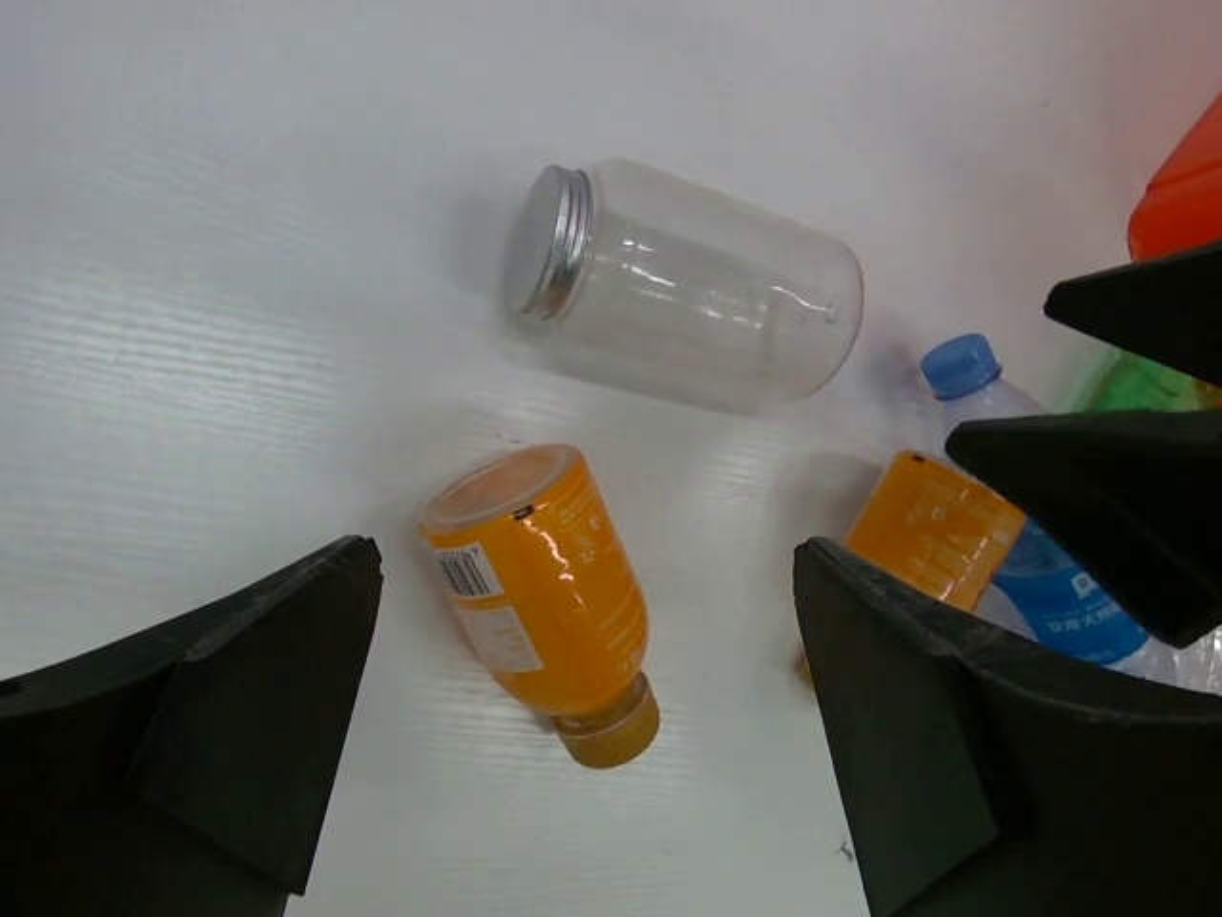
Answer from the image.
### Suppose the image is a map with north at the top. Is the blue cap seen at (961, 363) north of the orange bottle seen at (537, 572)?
Yes.

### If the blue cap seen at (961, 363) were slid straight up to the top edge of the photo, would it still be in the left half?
No.

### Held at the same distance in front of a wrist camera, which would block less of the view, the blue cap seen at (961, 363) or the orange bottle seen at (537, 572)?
The blue cap.

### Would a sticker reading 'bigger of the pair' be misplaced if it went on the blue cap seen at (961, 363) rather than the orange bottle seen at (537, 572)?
Yes.

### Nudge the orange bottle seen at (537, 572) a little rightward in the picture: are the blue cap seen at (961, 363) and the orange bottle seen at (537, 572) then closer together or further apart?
Closer together.

